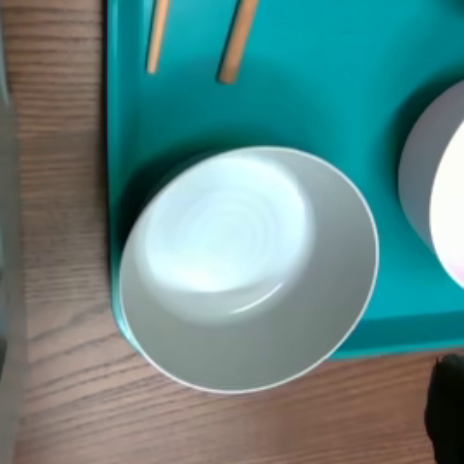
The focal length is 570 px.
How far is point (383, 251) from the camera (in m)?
0.314
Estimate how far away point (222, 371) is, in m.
0.263
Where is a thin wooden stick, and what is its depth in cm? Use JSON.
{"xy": [250, 12], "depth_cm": 25.8}
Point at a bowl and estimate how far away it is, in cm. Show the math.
Location: (250, 262)
Opposite edges: (120, 270), (376, 270)
Size in pixels = 376 - 120 = 256 px
Physical size ~ 12.3 cm
Depth = focal length * physical size / size in pixels = 570 * 12.3 / 256 = 27.4 cm
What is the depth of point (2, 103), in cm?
22.5
